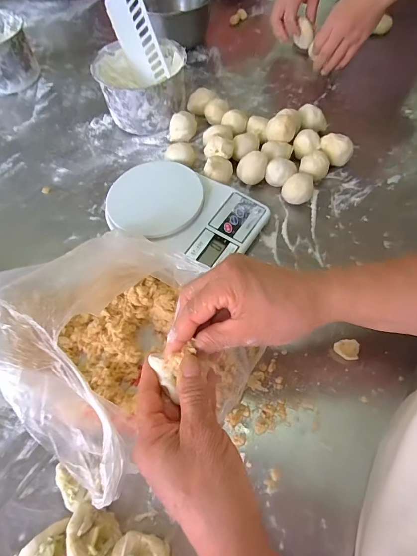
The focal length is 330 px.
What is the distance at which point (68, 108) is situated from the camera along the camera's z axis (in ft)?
2.109

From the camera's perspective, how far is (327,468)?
32.0 cm

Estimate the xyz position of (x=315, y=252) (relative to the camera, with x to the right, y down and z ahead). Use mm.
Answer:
(145, -35, 450)

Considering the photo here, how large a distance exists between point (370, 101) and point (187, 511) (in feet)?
2.297

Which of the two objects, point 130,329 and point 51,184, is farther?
point 51,184

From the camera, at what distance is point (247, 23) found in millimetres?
756

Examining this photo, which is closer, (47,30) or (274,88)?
(274,88)

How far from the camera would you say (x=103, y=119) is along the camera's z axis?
614 mm

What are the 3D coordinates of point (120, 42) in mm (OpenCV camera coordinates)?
(-150, -403, 569)

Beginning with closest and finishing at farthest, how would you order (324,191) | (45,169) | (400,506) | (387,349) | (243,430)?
(400,506), (243,430), (387,349), (324,191), (45,169)

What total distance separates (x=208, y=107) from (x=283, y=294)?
42.7 cm

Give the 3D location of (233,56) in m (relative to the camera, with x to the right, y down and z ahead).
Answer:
(0.052, -0.460, 0.693)

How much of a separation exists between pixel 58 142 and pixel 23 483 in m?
0.525

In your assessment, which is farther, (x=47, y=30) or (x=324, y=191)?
(x=47, y=30)

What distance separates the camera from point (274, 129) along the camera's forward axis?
1.673 feet

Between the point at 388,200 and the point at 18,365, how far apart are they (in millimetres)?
502

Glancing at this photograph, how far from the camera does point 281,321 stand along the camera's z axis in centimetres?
25.9

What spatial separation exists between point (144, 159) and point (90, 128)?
0.142 meters

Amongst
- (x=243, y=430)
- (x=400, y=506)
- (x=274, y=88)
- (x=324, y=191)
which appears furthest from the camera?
(x=274, y=88)

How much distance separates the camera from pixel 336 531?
29.8 centimetres

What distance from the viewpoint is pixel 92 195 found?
53.2 cm

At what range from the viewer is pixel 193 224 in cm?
45.2

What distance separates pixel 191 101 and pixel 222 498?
58.4 centimetres
